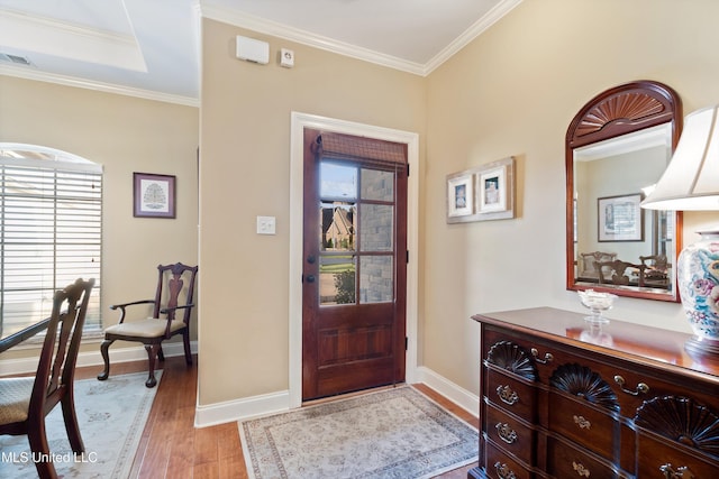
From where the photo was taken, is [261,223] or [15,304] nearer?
[261,223]

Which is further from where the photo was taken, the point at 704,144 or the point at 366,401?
the point at 366,401

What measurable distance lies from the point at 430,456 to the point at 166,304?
2.87 meters

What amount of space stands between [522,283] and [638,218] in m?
0.69

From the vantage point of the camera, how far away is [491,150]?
2.20 m

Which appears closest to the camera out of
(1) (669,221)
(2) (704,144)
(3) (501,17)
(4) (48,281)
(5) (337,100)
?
(2) (704,144)

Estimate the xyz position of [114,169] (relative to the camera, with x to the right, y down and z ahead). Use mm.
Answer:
(-2402, -682, 3186)

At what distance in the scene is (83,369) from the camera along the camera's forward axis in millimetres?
3020

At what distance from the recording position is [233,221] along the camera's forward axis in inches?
88.0

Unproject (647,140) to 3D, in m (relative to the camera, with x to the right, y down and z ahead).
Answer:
(1.26, -0.43, 1.42)

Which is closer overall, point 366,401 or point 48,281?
point 366,401

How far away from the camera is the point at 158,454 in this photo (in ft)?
5.94

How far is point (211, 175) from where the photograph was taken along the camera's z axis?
2184mm

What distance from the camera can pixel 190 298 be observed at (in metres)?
3.22

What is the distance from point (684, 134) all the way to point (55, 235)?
173 inches

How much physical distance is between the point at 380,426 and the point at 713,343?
172 cm

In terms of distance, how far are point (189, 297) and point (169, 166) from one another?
4.53 ft

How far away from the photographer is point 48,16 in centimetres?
257

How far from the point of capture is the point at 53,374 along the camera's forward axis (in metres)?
1.66

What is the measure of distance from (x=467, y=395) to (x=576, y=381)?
4.22 feet

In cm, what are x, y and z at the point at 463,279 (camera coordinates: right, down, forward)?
(77, 30, 242)

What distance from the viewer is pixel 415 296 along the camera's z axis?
279 cm

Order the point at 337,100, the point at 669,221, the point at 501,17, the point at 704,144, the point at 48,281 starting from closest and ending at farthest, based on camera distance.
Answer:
1. the point at 704,144
2. the point at 669,221
3. the point at 501,17
4. the point at 337,100
5. the point at 48,281
